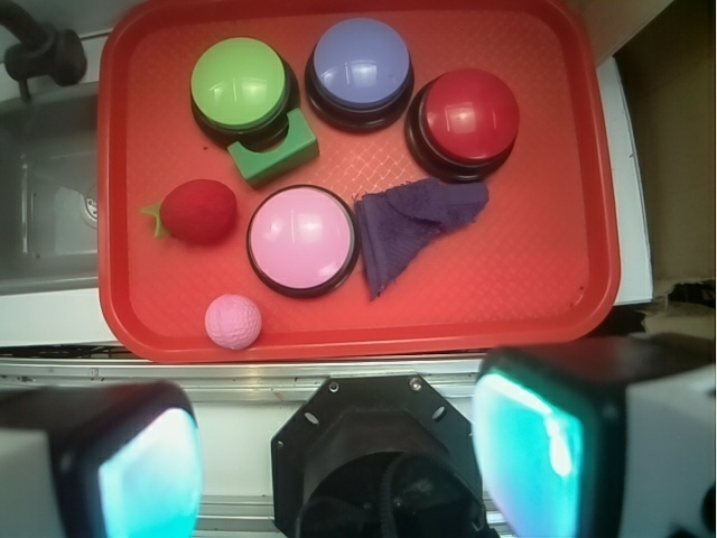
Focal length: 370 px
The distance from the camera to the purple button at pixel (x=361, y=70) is 26.8 centimetres.
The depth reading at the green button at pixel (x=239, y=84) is 26.2 centimetres.
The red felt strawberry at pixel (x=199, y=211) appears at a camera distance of 26.1 centimetres.
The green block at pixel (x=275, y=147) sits 27.6 centimetres from the camera.
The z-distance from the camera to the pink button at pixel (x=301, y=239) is 26.3 centimetres.
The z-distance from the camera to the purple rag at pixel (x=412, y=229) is 27.7 centimetres.
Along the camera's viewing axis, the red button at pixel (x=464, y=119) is 26.6 centimetres out.
